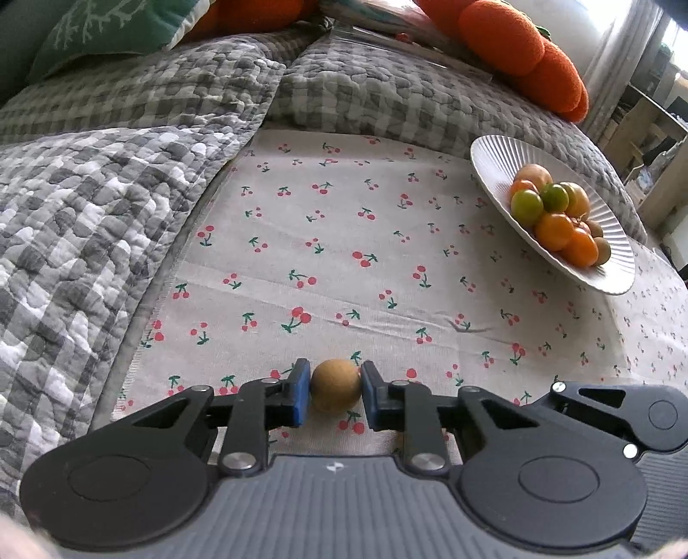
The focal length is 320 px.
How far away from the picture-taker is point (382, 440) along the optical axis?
0.508 ft

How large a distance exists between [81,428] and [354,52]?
1.430ft

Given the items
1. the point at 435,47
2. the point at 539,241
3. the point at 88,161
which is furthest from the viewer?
the point at 435,47

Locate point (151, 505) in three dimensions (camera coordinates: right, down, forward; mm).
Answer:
(-33, 38, 42)

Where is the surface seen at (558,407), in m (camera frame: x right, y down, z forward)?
(0.111, 0.056, 0.122)

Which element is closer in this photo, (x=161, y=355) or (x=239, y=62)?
(x=161, y=355)

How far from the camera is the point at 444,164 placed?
0.295 m

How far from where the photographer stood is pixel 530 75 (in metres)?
0.312

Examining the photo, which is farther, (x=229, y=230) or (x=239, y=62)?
(x=239, y=62)

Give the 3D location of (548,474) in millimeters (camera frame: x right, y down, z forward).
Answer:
(44, 37, 47)

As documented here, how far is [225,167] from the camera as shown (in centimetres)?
25.2

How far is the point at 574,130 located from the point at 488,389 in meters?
0.473

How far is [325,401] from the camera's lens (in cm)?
13.9

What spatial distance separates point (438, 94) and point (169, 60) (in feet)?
0.976

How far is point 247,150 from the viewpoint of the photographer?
0.270 meters

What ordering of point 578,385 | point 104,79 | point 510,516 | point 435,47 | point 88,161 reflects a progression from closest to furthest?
point 510,516 → point 578,385 → point 88,161 → point 104,79 → point 435,47

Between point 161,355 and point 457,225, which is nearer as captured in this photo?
point 161,355

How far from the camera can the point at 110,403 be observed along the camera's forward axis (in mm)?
137

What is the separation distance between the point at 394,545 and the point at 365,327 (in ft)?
0.505

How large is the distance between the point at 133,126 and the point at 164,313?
0.208 metres

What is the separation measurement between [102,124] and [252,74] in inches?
6.73

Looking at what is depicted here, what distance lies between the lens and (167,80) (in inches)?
9.27

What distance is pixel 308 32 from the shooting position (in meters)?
0.446
